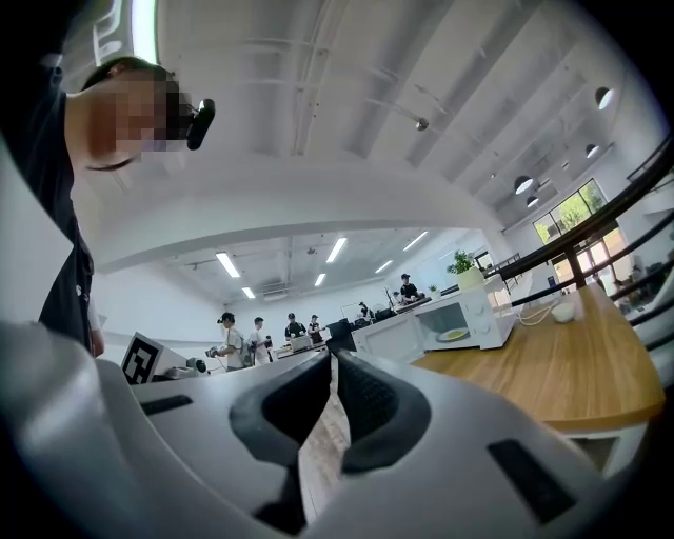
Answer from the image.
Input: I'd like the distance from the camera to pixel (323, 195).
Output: 1.87 m
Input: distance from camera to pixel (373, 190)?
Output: 2.22 m
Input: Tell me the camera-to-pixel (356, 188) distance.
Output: 2.11 m
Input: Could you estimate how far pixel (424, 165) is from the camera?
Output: 2.91 m
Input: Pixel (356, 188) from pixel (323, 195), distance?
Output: 0.55 m
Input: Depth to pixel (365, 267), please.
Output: 5.10 m
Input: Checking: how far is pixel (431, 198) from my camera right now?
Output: 2.78 m
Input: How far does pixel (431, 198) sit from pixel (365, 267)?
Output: 2.85 m
